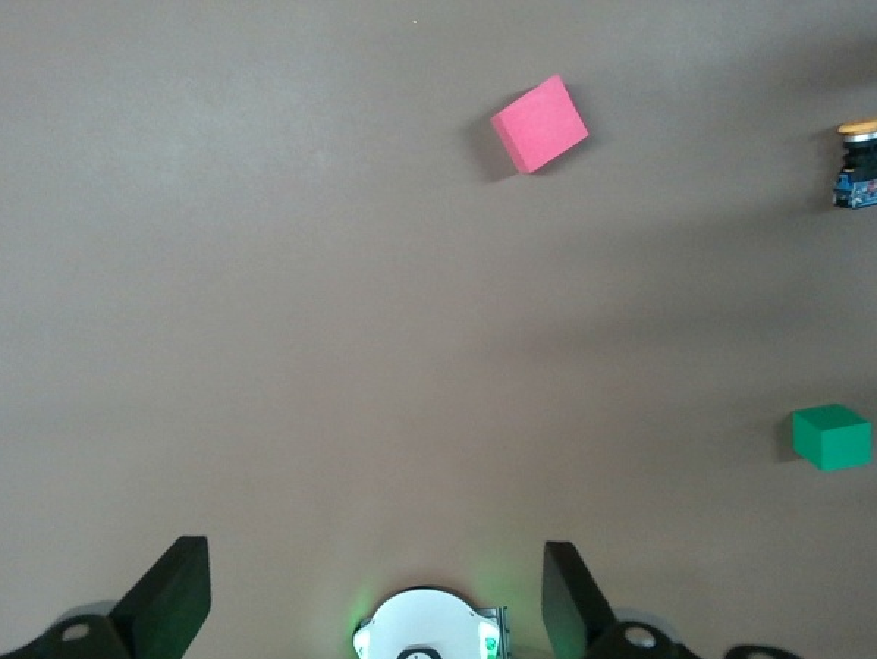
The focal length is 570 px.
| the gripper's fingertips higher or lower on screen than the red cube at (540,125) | lower |
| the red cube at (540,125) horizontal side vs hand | right |
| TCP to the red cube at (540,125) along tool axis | 35 centimetres |
